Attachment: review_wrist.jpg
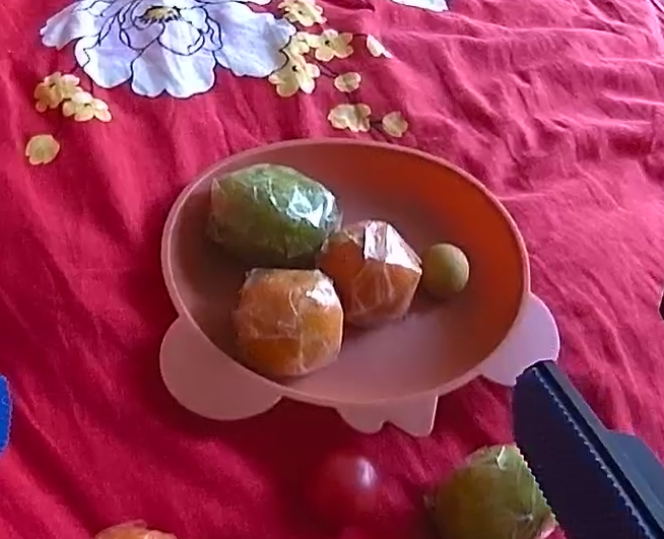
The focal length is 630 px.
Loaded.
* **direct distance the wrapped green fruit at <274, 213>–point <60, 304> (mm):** 92
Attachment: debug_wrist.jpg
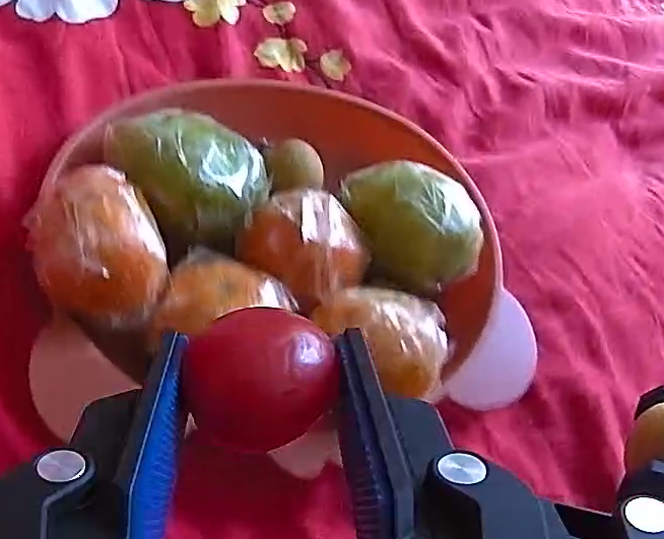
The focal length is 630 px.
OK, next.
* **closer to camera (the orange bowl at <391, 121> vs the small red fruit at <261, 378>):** small red fruit
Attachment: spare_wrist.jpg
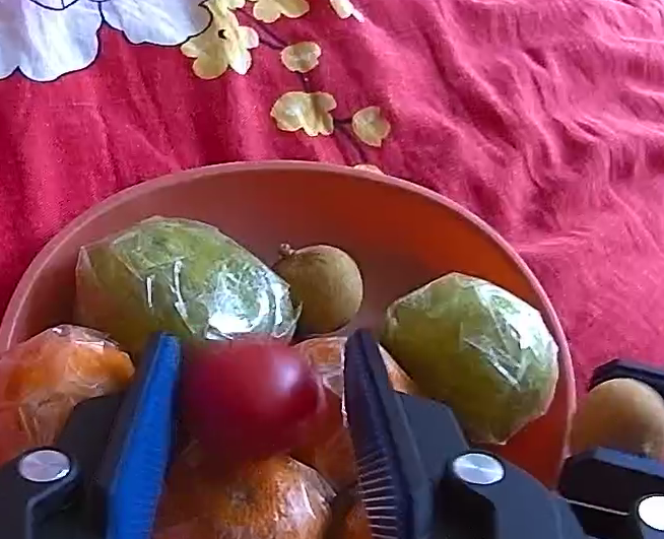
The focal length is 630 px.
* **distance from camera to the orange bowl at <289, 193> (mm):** 184
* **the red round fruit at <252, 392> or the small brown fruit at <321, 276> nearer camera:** red round fruit
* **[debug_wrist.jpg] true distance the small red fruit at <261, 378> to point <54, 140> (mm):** 136
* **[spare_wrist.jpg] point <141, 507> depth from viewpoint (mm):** 85
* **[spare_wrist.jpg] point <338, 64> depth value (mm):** 224
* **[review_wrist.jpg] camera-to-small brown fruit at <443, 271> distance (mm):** 272
